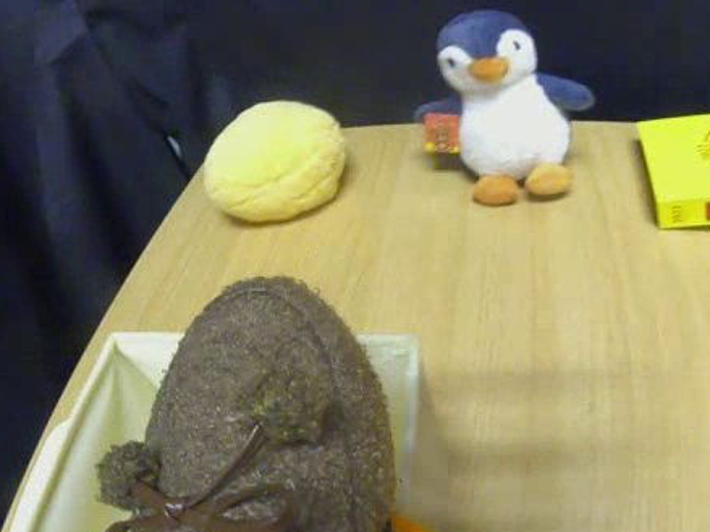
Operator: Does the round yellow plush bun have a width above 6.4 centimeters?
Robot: Yes
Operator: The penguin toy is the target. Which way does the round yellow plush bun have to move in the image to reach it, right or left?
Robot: Right
